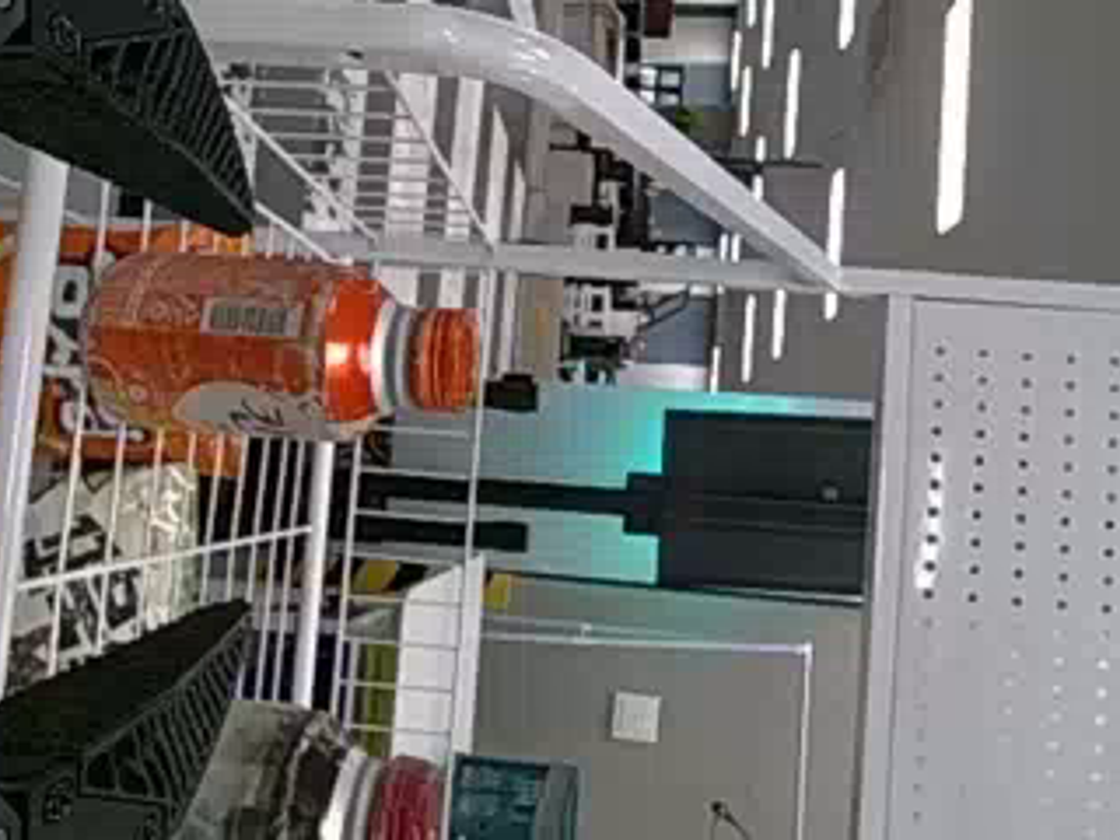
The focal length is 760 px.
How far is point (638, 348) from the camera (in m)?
8.18
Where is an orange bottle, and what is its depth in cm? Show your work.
Position in the image: (236, 348)
Opposite edges: (85, 337), (476, 350)
Span in the image = sqrt((476 - 85)^2 + (350 - 337)^2) = 391 px
True span ≈ 13.1 cm
Depth = focal length * true span / span in the image = 760 * 13.1 / 391 = 25.5 cm
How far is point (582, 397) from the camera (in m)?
2.25
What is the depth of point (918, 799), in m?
0.43
